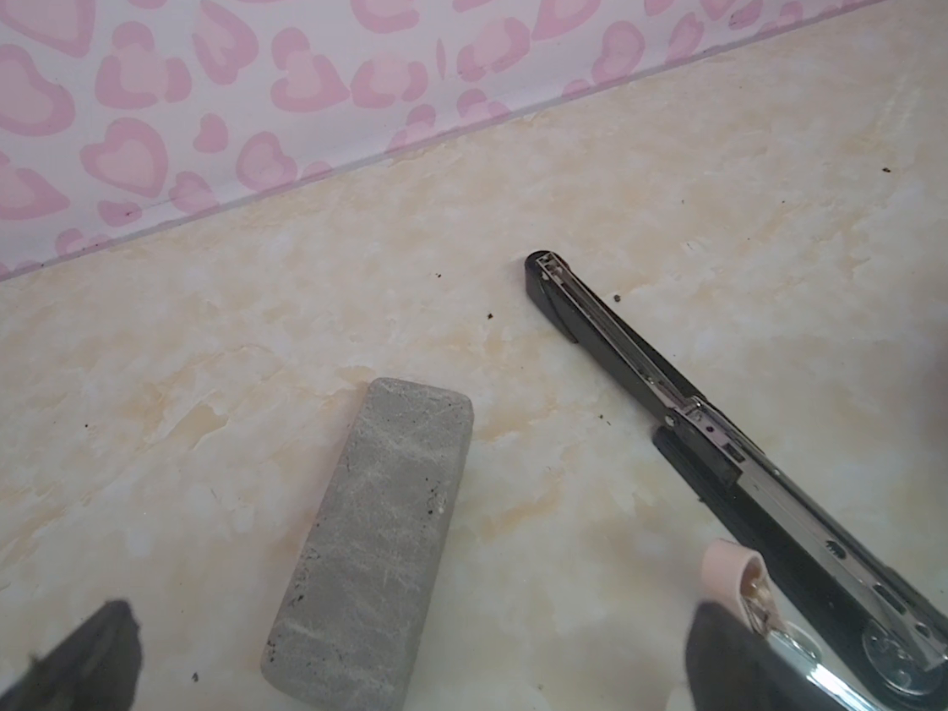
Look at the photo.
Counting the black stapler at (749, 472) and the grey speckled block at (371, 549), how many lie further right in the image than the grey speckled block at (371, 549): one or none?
one
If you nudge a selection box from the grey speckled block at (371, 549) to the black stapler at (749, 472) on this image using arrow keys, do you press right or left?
right
